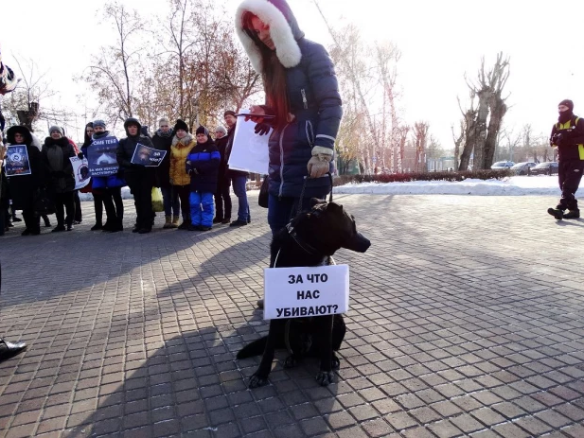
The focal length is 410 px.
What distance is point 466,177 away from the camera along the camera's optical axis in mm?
20135

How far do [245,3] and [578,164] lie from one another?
768 cm

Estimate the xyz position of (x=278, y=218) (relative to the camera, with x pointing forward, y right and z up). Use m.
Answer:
(3.31, -0.11, 0.01)

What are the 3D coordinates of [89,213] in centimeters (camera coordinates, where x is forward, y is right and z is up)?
(1254, -620, 17)

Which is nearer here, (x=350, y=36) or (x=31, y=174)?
(x=31, y=174)

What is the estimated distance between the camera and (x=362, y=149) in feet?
93.9

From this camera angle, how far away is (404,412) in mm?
2120

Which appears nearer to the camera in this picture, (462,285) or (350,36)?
(462,285)

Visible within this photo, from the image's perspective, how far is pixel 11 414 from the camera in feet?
7.28

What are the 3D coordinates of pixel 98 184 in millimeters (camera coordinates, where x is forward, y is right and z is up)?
(8151, -3845, 679)

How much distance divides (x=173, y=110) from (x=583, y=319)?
76.6ft

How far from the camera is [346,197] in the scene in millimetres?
15143

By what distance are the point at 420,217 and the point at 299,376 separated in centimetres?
706

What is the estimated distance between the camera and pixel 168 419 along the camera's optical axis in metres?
2.12

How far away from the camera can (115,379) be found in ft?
8.34

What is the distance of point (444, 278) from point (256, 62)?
115 inches

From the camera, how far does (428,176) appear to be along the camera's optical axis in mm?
20727

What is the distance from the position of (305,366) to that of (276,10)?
2389 mm

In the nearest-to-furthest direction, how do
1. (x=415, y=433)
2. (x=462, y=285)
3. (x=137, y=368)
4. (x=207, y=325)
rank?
(x=415, y=433) → (x=137, y=368) → (x=207, y=325) → (x=462, y=285)

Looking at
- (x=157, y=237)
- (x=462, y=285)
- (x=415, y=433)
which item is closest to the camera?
(x=415, y=433)

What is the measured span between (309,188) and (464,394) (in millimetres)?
1597

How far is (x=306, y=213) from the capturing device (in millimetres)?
2340

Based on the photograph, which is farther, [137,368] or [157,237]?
[157,237]
